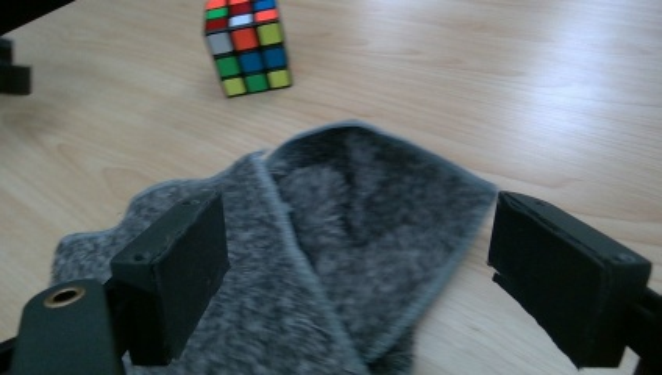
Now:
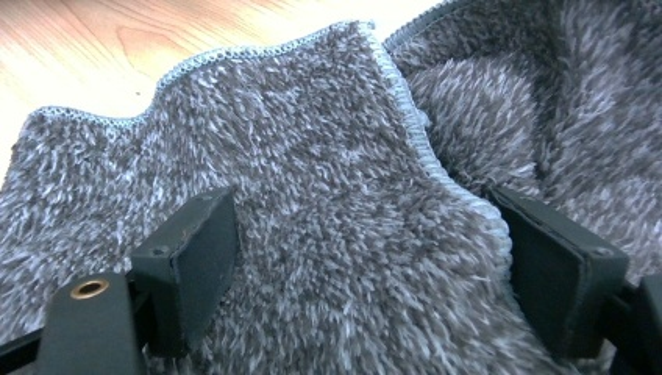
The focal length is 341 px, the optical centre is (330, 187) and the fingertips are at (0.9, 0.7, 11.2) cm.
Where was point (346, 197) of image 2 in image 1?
[241, 261]
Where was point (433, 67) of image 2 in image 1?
[294, 170]
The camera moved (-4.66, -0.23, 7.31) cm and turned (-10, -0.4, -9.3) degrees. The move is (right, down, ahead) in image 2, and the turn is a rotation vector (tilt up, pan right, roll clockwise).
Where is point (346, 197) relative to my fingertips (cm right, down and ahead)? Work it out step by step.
Same point in image 1: (241, 261)
Lens distortion: small
With the camera's turn undone = (241, 261) rotated by (10, 0.4, 9.3) degrees = (239, 186)
Shift in x = 239 − 346 = -107 px
Pixels from centre = 239 − 330 = -91 px
Depth = (focal length × move right − pixels from centre × move ahead) ÷ shift = (341 × (-4.66) − (-91) × 7.31) ÷ (-107) = (-1589.06 − (-665.21)) ÷ (-107) = -923.85 ÷ (-107) = 8.6 cm
Right of the camera = (x − centre x) × depth ÷ focal length = (346 − 330) × 8.6 ÷ 341 = 0.4 cm
Down from the camera = (y − centre y) × depth ÷ focal length = (197 − 187) × 8.6 ÷ 341 = 0.3 cm
From the fingertips = (right, down, depth) − fingertips = (0.4, 0.3, 8.6) − (0.9, 0.7, 11.2) = (-0.5, -0.4, -2.6) cm
Between the fingers? maybe
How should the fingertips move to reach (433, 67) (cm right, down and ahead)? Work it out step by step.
Same point in image 1: (294, 170)
Lens distortion: small
With the camera's turn undone = (294, 170) rotated by (10, 0.4, 9.3) degrees = (304, 104)
Shift in x = 304 − 433 = -129 px
Pixels from centre = 304 − 330 = -26 px
Depth = (focal length × move right − pixels from centre × move ahead) ÷ shift = (341 × (-4.66) − (-26) × 7.31) ÷ (-129) = (-1589.06 − (-190.06)) ÷ (-129) = -1399 ÷ (-129) = 10.8 cm
Right of the camera = (x − centre x) × depth ÷ focal length = (433 − 330) × 10.8 ÷ 341 = 3.3 cm
Down from the camera = (y − centre y) × depth ÷ focal length = (67 − 187) × 10.8 ÷ 341 = -3.8 cm
From the fingertips = (right, down, depth) − fingertips = (3.3, -3.8, 10.8) − (0.9, 0.7, 11.2) = (2.4, -4.5, -0.4) cm
Between the fingers? no
